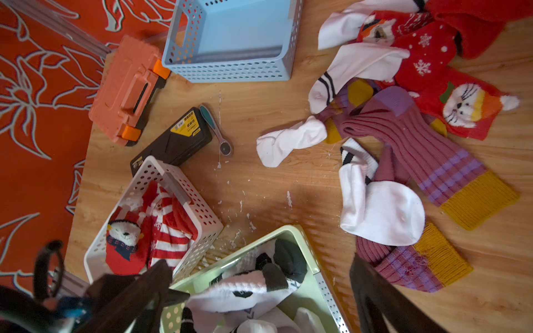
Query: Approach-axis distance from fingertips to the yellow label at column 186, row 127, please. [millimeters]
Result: about 369 mm
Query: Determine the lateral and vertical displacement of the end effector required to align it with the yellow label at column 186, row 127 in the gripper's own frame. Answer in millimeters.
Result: 182 mm to the left, 42 mm down
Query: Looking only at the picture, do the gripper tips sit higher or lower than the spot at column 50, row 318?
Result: higher
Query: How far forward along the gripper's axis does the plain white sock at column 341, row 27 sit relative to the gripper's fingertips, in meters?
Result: about 0.312 m
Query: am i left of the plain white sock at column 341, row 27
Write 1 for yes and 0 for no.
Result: 1
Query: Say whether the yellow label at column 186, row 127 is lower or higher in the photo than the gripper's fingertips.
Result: higher
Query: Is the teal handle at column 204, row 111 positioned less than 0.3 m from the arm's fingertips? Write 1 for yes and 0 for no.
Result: 0
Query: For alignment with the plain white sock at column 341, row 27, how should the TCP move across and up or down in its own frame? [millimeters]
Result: 132 mm to the right, 138 mm up
